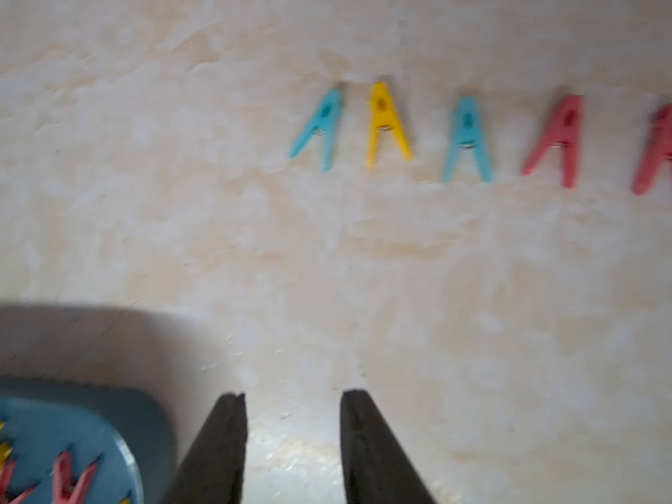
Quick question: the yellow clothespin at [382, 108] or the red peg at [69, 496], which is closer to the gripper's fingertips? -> the yellow clothespin
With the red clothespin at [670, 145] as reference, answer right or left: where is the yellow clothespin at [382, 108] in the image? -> left
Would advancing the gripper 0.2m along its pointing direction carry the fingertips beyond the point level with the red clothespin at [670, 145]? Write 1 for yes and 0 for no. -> 1
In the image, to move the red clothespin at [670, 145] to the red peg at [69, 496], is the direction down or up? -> down
